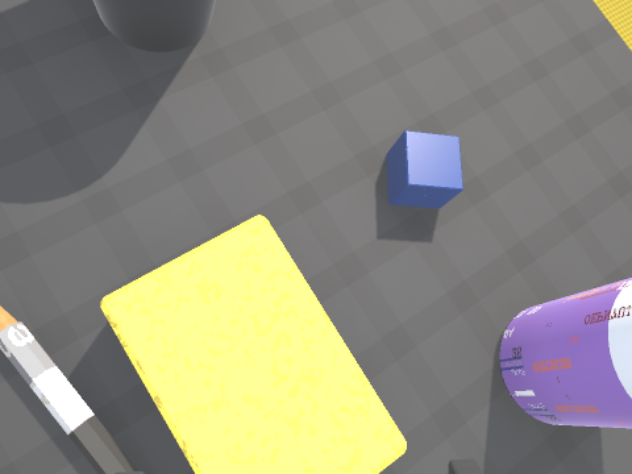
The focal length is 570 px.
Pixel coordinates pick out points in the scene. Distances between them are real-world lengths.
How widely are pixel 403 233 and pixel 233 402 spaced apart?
0.112m

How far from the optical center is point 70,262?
0.746 ft

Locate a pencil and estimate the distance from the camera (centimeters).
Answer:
(53,387), 20.4 centimeters

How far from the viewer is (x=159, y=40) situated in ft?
0.824

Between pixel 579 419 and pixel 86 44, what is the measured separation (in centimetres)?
26.0

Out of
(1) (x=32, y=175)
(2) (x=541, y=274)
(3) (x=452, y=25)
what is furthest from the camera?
(3) (x=452, y=25)

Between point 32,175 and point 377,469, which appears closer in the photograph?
point 377,469

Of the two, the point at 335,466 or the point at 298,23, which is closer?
the point at 335,466

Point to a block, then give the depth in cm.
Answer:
[424,170], 24.3 cm

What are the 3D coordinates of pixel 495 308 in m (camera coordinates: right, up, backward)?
(0.083, -0.033, -0.261)

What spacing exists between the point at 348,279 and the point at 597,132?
0.545 ft

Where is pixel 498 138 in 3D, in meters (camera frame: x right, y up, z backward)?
(0.094, 0.050, -0.288)

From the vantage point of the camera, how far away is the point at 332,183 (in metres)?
0.261

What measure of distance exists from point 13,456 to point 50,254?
0.075m

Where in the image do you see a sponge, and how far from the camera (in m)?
(250, 364), 0.199 m

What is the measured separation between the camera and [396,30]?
0.293m

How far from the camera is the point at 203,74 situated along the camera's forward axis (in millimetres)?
263

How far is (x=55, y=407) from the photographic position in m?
0.203

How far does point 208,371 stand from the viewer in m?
0.195

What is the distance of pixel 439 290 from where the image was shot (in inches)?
10.13
